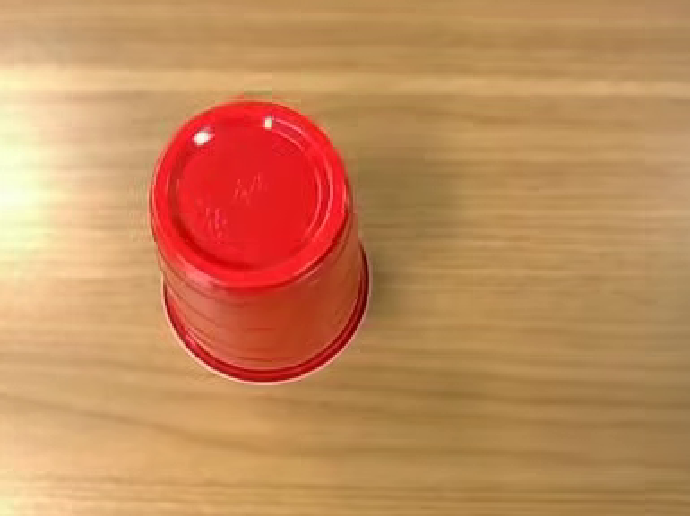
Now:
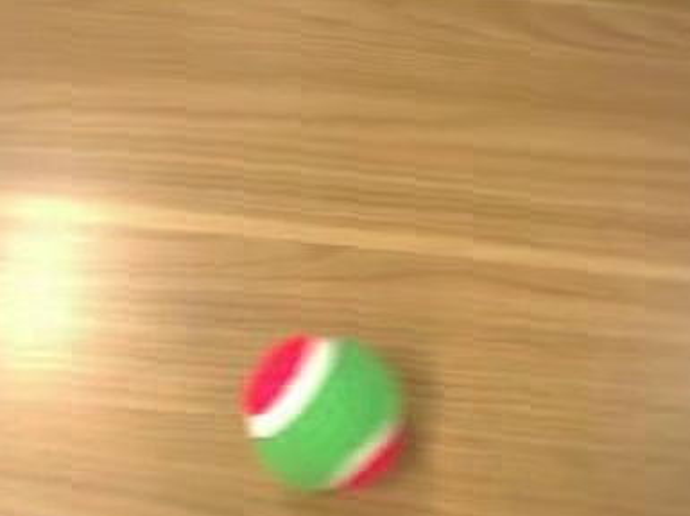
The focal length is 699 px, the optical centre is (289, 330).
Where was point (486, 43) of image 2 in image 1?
out of view
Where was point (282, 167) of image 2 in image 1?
[215, 10]
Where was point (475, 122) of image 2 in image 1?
out of view
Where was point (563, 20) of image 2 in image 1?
out of view
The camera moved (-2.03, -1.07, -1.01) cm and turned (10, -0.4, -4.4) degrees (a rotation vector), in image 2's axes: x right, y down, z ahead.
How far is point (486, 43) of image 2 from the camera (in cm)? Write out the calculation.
Same point in image 1: out of view, so can't triangulate
Depth by eye ≈ 40.1 cm
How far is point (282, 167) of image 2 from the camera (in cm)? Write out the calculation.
Same point in image 1: (215, 10)
Lens distortion: small
Without the rotation = (215, 10) rotated by (-10, 0.4, 4.4) degrees = (243, 144)
Shift in x = 243 − 282 = -39 px
Pixels from centre = 243 − 289 = -46 px
Depth = (focal length × move right − pixels from centre × move ahead) ÷ shift = (699 × (-2.03) − (-46) × (-1.01)) ÷ (-39) = (-1418.97 − 46.46) ÷ (-39) = -1465.43 ÷ (-39) = 37.6 cm
